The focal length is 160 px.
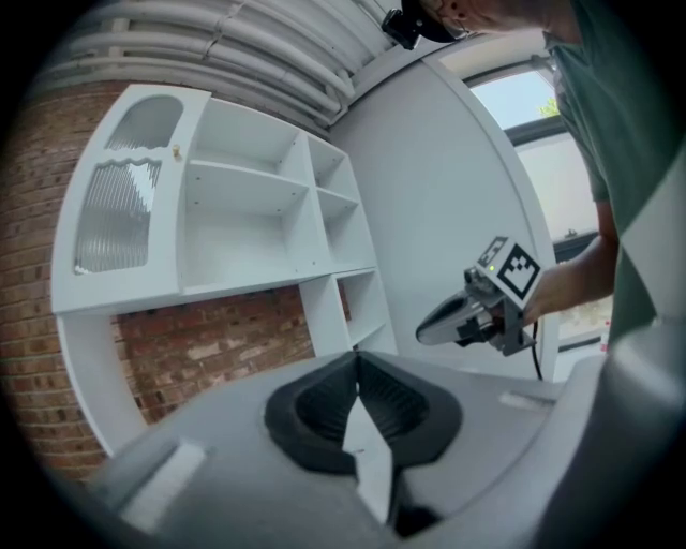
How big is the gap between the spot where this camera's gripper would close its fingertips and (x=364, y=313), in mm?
717

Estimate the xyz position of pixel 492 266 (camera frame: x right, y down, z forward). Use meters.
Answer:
(0.173, -0.007, 0.159)

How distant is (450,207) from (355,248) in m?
0.565

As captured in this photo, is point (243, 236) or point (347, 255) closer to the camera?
point (243, 236)

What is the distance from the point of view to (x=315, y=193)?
0.556 metres

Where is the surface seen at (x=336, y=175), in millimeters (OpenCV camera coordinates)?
(-78, -550, 834)

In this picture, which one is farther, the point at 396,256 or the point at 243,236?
the point at 396,256

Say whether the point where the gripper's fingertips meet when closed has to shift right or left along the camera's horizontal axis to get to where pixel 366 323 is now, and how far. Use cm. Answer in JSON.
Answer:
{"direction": "right", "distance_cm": 7.1}

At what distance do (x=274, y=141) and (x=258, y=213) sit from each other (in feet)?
1.144

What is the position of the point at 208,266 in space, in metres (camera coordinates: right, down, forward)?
(-0.479, -0.020, 0.447)

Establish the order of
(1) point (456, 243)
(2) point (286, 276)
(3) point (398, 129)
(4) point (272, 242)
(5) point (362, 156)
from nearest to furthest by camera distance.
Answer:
(2) point (286, 276)
(4) point (272, 242)
(1) point (456, 243)
(3) point (398, 129)
(5) point (362, 156)

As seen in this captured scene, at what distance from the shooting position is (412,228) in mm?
901

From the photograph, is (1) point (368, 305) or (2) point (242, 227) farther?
(1) point (368, 305)

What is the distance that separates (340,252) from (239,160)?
67.9cm

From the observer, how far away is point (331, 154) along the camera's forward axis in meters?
0.745

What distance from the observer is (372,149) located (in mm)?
993

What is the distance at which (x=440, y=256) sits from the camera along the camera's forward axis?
820 millimetres

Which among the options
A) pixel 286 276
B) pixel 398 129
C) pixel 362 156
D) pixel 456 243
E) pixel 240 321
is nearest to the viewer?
pixel 286 276

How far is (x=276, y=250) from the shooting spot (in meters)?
0.651

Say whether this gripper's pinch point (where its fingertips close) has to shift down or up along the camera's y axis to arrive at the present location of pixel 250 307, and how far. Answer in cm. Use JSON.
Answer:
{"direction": "down", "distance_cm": 8.8}

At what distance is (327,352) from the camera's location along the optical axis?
1.990 feet

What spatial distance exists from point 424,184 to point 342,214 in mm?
514

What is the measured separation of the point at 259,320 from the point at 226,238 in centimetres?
34.7

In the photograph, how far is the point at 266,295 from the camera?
2.129ft

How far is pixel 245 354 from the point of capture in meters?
0.531

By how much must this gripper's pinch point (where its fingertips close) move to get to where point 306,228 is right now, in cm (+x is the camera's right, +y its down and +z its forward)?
(-17.0, -21.5, 46.7)

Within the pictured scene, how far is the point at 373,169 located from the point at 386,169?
0.101 meters
